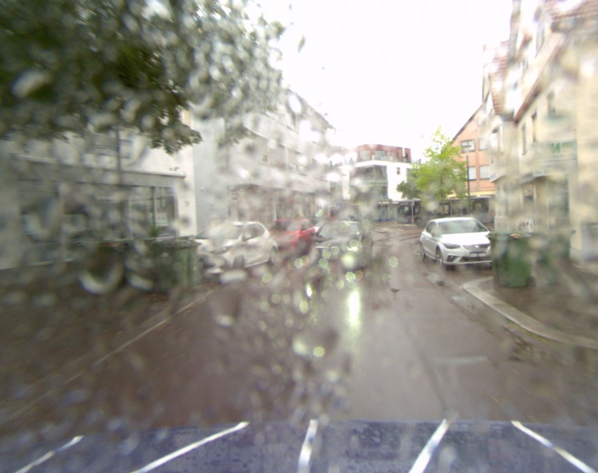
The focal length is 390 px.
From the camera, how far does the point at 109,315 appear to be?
23.4 ft

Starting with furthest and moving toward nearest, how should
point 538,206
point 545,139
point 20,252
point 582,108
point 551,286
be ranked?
1. point 538,206
2. point 545,139
3. point 20,252
4. point 582,108
5. point 551,286

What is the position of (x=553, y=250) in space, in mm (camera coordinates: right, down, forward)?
(4857, 262, 7273)

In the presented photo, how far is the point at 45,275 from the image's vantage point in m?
10.5

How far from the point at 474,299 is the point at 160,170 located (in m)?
11.2

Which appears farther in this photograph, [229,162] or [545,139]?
[229,162]

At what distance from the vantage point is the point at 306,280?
34.8 feet

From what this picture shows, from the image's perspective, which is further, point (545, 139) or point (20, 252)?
point (545, 139)

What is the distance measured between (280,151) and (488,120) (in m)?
14.1

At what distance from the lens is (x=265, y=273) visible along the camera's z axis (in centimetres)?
1208

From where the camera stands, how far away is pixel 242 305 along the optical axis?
7815 mm

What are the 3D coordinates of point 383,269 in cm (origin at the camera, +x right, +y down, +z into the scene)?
(268, 103, 1221)

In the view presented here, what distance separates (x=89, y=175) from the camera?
11.4 metres

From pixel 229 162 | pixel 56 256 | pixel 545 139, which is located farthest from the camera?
pixel 229 162

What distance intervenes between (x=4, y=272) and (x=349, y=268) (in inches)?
362

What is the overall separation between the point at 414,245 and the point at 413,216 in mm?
15618

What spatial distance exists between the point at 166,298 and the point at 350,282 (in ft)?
14.5

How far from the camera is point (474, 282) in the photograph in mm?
10087

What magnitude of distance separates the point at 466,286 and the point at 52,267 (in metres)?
10.5

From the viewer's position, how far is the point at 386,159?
63380 mm

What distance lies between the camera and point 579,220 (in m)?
9.53

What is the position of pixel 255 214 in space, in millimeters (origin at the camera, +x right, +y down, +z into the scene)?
(-2356, -1230, 21964)
